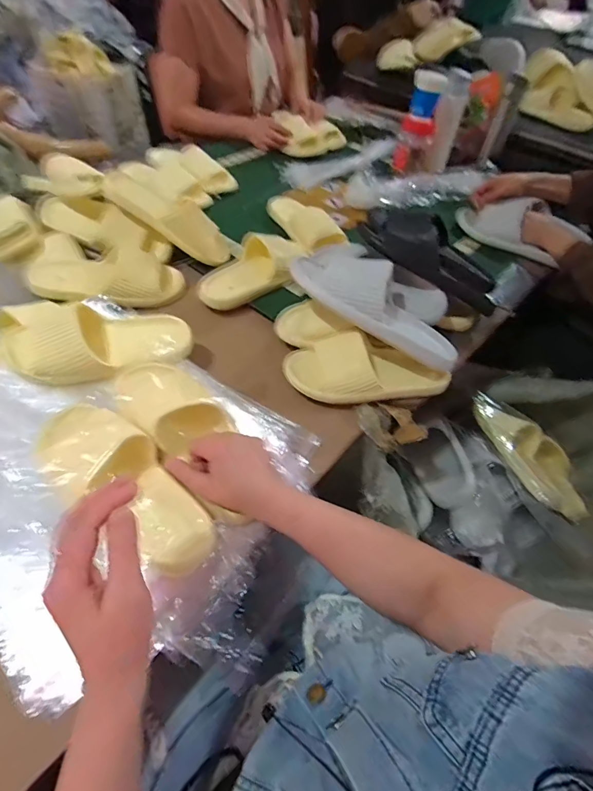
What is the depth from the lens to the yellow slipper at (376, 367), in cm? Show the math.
Opposite edges: (283, 372), (450, 372)
Physical size across the view: about 25.4 cm
Size in pixels = 450 - 283 = 167 px
Focal length: about 400 px
Depth = focal length * physical size / size in pixels = 400 * 25.4 / 167 = 60.8 cm
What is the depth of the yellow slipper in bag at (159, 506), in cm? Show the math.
Opposite edges: (46, 425), (213, 549)
Physical size across the view: about 23.4 cm
Size in pixels = sqrt((213 - 46)^2 + (549 - 425)^2) = 208 px
Depth = focal length * physical size / size in pixels = 400 * 23.4 / 208 = 45.0 cm
